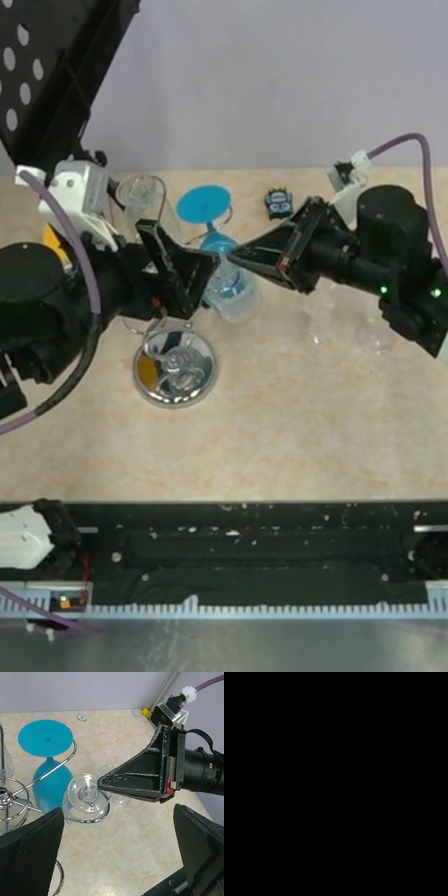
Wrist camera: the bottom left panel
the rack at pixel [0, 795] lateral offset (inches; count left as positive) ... +5
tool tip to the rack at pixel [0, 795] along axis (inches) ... 2
